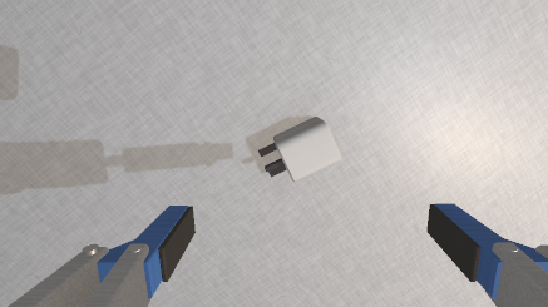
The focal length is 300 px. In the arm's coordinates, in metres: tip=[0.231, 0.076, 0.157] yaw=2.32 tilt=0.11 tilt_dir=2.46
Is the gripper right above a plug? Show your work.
Plug: pixel (302, 149)
Where the gripper would land: (284, 154)
Offset right in the picture ≈ 0.015 m
Offset up in the picture ≈ 0.003 m
Picture right, in the arm's axes = (cos(yaw), sin(yaw)) = (cos(2.32), sin(2.32)) = (-0.681, 0.732)
Picture up, in the arm's axes = (-sin(yaw), cos(yaw)) = (-0.732, -0.681)
Move = offset right × picture right + offset up × picture up = 0.015 × (-0.681, 0.732) + 0.003 × (-0.732, -0.681) = (-0.012, 0.009) m
Goal = tip + move = (0.231, 0.076) + (-0.012, 0.009) = (0.219, 0.085) m
Length of the move = √((-0.012)² + 0.009²) = 0.015 m
Lined up (within 0.02 m)? 0.015 < 0.02, so yes
